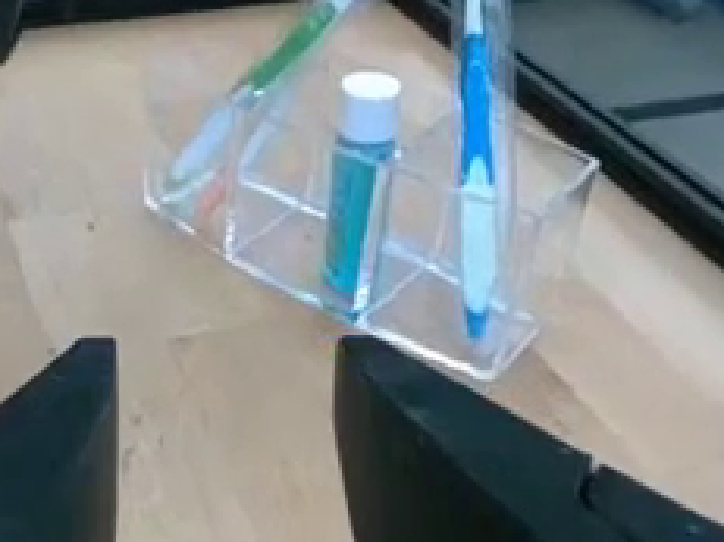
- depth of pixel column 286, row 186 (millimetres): 496
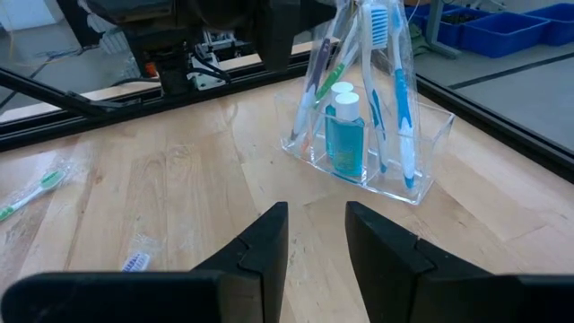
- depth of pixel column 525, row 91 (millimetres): 2037
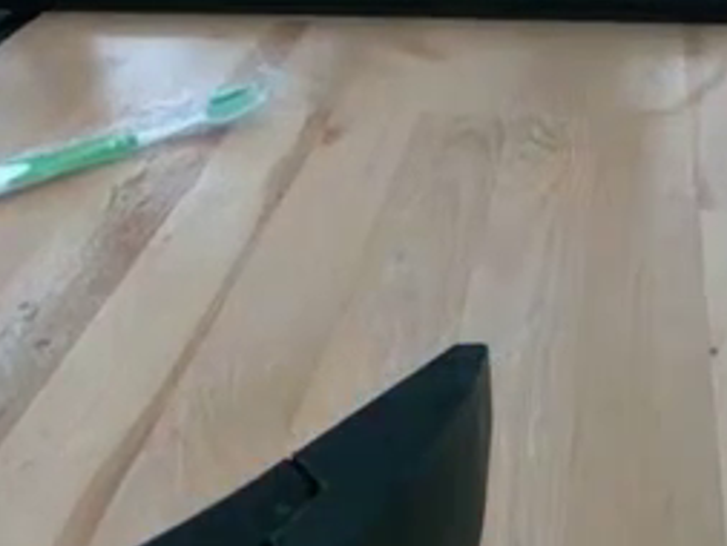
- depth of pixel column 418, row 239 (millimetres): 402
